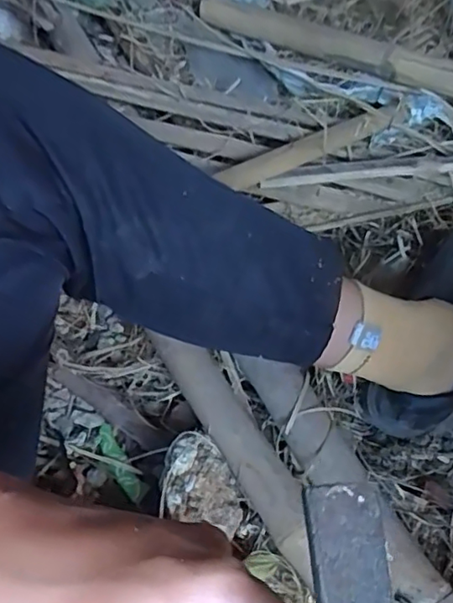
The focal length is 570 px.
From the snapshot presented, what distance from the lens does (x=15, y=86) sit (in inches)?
14.56

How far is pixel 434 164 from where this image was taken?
70.6 centimetres

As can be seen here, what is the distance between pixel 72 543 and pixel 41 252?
0.211m

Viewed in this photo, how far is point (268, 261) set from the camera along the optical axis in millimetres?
459

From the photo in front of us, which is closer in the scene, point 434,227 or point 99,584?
point 99,584

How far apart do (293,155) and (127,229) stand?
14.49 inches

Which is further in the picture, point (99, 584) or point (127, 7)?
point (127, 7)

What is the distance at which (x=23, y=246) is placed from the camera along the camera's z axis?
35.1 cm

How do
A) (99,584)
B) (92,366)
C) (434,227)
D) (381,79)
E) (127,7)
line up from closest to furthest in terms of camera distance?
(99,584), (92,366), (434,227), (381,79), (127,7)

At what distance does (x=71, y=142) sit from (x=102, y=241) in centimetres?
6.0

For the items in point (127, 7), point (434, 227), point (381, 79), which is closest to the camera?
point (434, 227)

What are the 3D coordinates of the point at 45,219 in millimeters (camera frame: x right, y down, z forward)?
(-104, -45, 366)

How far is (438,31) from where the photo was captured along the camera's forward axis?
0.882 meters

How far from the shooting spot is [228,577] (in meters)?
0.192

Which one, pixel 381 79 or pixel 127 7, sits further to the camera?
pixel 127 7

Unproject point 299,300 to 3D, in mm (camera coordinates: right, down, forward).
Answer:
(61, 2, 470)

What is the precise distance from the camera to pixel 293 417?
0.537 metres

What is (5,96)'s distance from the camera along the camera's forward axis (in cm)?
36.1

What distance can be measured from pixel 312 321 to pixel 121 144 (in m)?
0.191

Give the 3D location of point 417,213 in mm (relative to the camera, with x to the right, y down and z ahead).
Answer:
(240, -106, 717)

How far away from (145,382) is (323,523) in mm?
463

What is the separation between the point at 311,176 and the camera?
69.2cm

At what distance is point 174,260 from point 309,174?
325 millimetres
